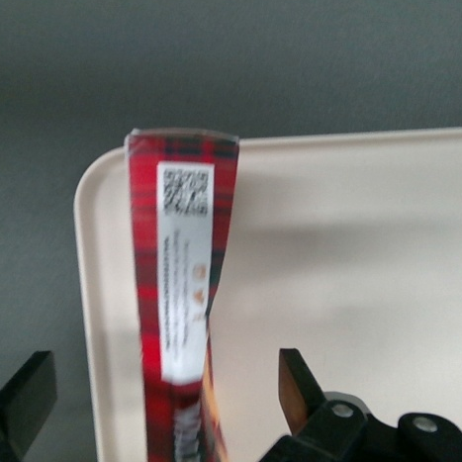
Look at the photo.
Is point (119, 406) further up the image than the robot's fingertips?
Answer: no
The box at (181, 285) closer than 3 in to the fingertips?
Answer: yes
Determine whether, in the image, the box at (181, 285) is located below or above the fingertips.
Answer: above
